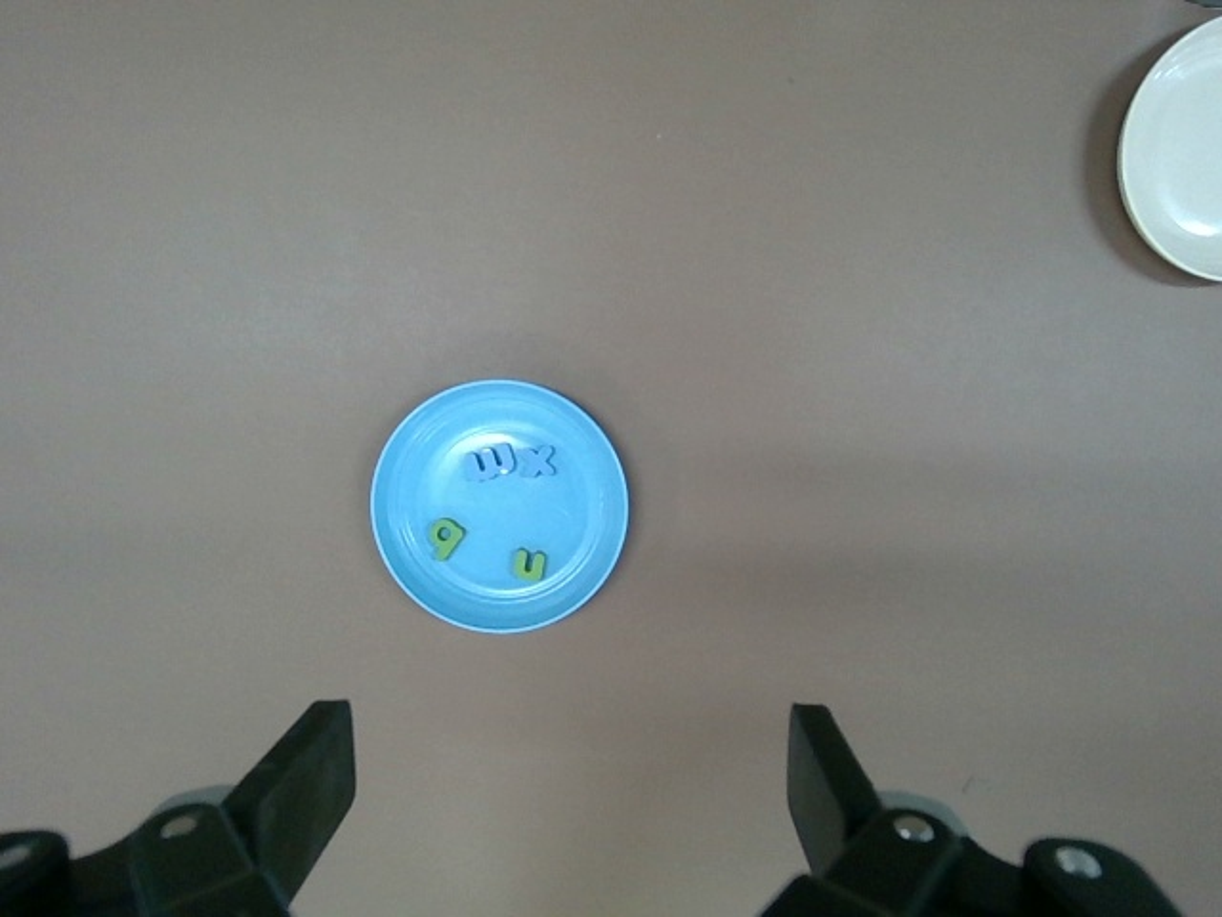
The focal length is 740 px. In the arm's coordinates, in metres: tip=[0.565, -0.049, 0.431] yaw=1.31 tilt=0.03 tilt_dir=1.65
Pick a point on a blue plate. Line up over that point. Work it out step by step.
Blue plate: pixel (499, 501)
Spot straight below the gripper: (588, 503)
Gap right in the picture ≈ -0.071 m
Gap up in the picture ≈ 0.003 m
Picture right, in the arm's axes = (cos(yaw), sin(yaw)) = (cos(1.31), sin(1.31)) = (0.258, 0.966)
Picture up, in the arm's axes = (-sin(yaw), cos(yaw)) = (-0.966, 0.258)
Move = gap right * picture right + gap up * picture up = -0.071 * (0.258, 0.966) + 0.003 * (-0.966, 0.258) = (-0.021, -0.068) m
Target = tip + move = (0.565, -0.049) + (-0.021, -0.068) = (0.544, -0.117) m
Length of the move = sqrt((-0.021)^2 + (-0.068)^2) = 0.071 m
Lined up before the move (within 0.02 m)? 0.071 >= 0.02, so no
